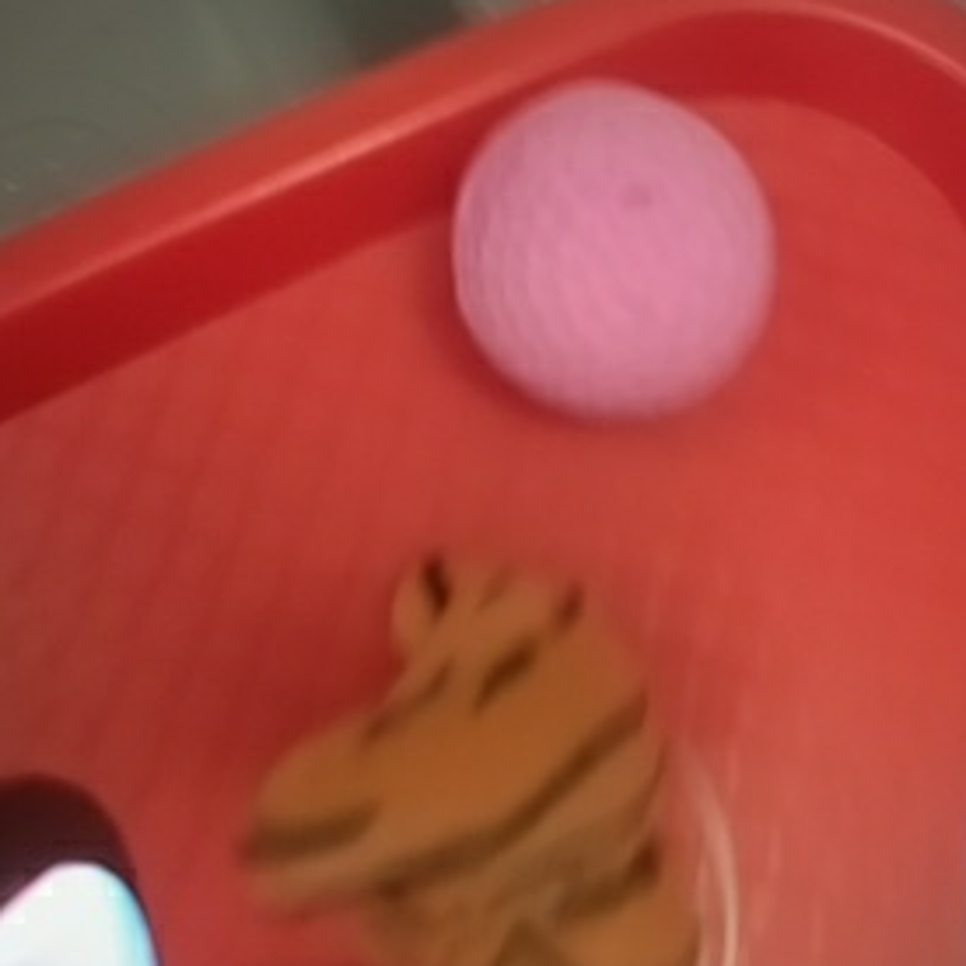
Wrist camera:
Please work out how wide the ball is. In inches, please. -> 1.4 in
